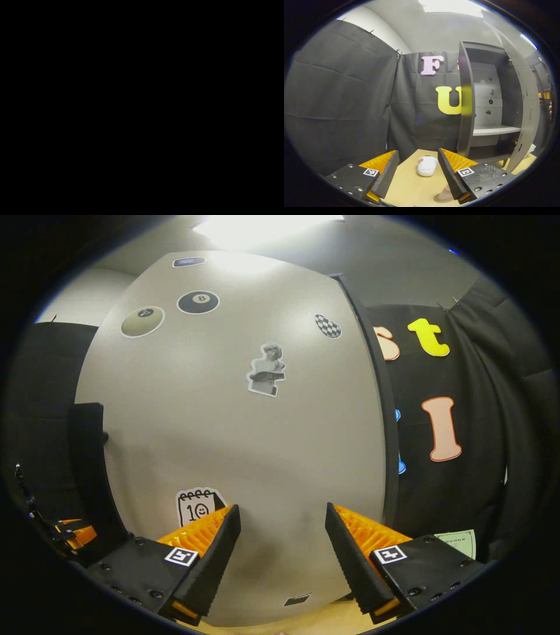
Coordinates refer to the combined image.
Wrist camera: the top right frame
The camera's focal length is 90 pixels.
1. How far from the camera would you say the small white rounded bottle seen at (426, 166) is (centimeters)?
It's roughly 42.3 cm from the lens.
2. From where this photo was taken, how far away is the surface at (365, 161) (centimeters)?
The depth is 58.0 cm.
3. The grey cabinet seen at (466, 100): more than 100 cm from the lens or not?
no
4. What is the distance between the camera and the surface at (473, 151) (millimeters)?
I'd estimate 482 mm.
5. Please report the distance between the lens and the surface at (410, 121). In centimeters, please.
Somewhere near 97.9 cm.
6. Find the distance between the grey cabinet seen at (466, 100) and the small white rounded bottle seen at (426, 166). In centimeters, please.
Close to 51.2 cm.
